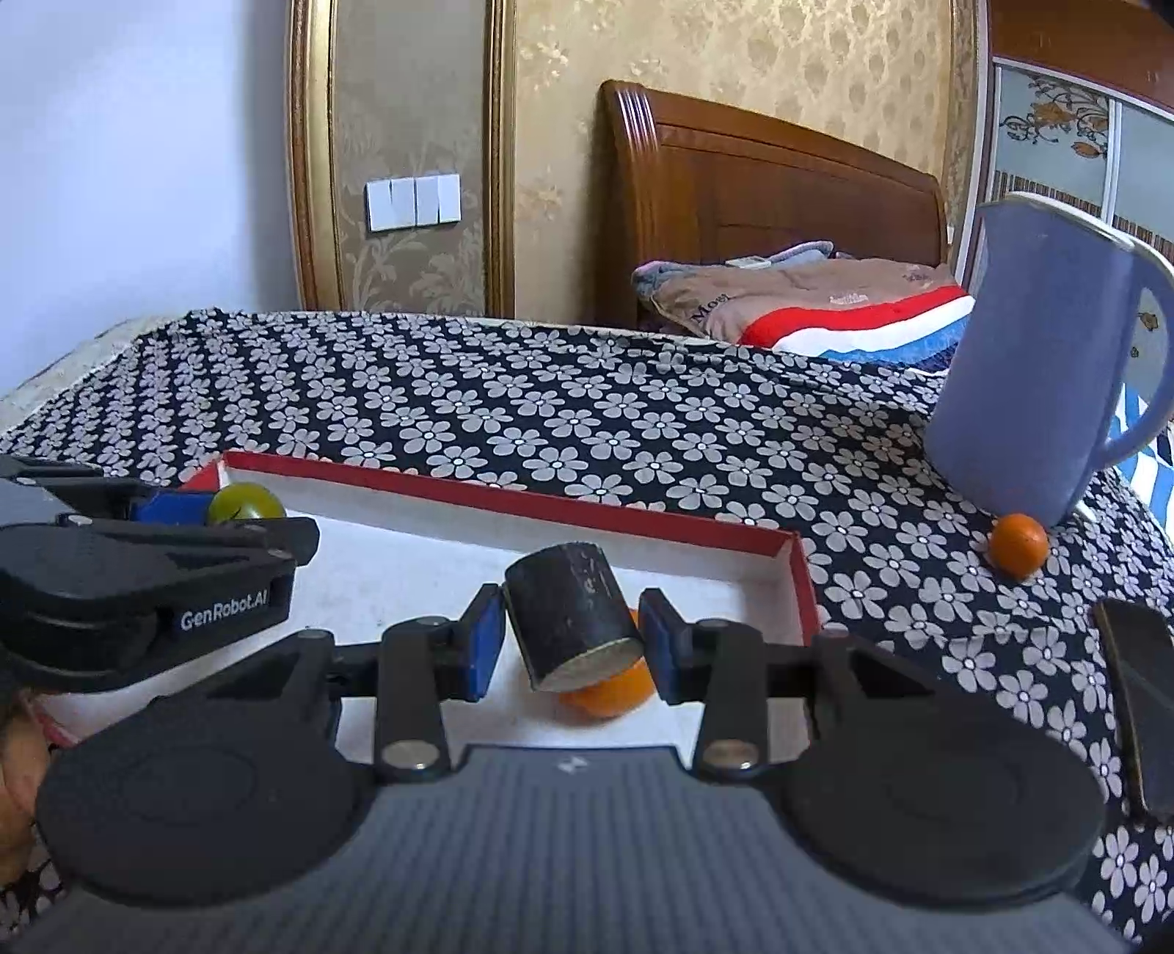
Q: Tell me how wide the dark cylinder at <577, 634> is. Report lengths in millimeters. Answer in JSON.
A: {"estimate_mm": 28}
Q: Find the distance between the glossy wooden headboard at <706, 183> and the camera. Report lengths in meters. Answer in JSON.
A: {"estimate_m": 1.118}
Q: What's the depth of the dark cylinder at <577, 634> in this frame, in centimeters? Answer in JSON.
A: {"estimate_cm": 12.1}
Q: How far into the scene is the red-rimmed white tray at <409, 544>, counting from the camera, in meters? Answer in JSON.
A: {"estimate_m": 0.271}
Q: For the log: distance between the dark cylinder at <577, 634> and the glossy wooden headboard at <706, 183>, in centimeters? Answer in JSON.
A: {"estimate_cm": 125.2}
